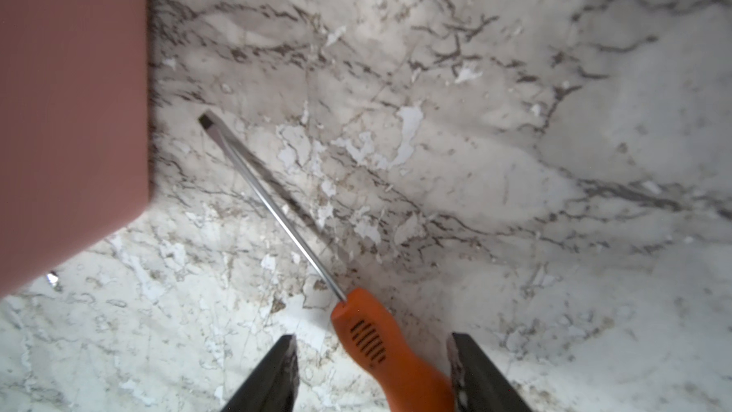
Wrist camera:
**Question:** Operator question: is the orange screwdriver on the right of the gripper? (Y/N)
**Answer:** Y.

